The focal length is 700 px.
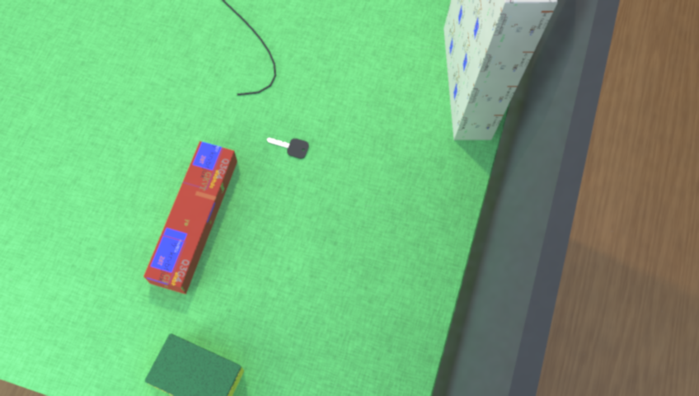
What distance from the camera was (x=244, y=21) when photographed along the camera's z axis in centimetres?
104.0

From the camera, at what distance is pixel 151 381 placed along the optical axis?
0.813m

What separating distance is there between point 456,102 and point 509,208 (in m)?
0.193

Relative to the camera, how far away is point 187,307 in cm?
88.2

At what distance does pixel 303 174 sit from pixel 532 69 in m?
0.378

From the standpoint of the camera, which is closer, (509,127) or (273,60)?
(273,60)

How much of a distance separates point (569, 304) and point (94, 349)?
3.800 ft

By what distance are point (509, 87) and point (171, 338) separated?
505 mm

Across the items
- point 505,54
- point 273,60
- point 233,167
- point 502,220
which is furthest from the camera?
point 273,60

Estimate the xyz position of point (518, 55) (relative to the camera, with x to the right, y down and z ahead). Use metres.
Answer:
(0.189, -0.159, 0.786)

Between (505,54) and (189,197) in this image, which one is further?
(189,197)

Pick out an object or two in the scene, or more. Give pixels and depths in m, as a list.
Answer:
- box (489, 58): 0.791 m
- key (293, 147): 0.965 m
- sponge (192, 370): 0.819 m

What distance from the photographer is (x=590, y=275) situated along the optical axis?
66.42 inches

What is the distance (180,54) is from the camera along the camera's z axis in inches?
40.16

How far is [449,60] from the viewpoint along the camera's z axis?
1004 millimetres

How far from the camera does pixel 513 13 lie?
714mm

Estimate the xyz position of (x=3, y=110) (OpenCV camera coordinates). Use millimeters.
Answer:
(-482, -122, 978)

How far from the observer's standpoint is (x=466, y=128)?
947mm
